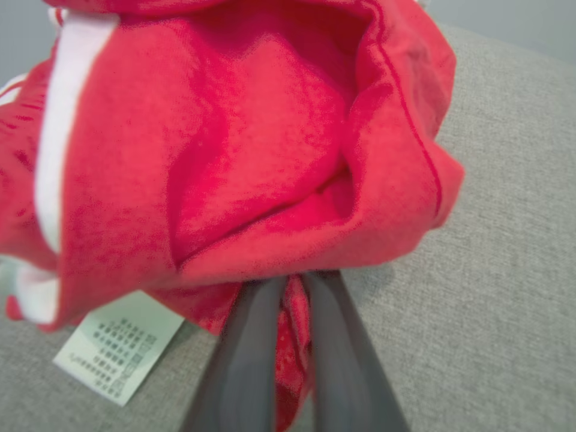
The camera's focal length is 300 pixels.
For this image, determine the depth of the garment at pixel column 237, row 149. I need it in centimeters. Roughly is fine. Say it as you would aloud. seven centimetres
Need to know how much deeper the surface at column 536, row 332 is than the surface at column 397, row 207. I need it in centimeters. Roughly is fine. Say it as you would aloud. four centimetres
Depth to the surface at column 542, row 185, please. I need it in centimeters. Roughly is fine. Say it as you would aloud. fourteen centimetres
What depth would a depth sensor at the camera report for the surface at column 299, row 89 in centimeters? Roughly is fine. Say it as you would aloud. eight centimetres
